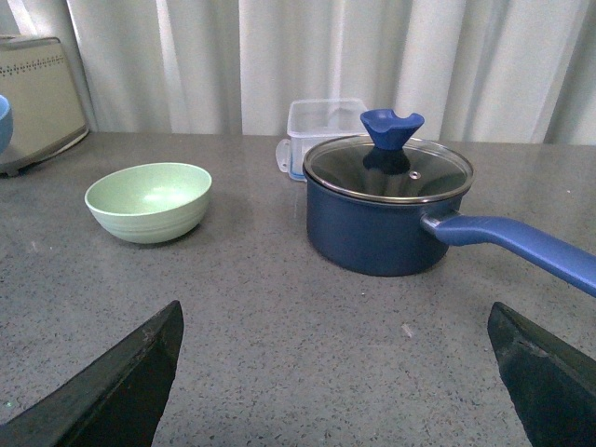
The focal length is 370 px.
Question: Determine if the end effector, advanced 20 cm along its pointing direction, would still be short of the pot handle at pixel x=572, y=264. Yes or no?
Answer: no

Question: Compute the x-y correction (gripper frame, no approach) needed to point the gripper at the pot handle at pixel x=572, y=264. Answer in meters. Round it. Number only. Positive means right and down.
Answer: [+0.16, +0.07]

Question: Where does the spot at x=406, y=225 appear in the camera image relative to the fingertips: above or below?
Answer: above

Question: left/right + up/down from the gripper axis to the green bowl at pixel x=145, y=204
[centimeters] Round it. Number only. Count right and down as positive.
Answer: [-20, +14]

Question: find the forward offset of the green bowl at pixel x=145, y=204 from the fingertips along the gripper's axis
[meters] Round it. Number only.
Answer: 0.35

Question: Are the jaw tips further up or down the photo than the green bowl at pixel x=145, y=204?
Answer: down

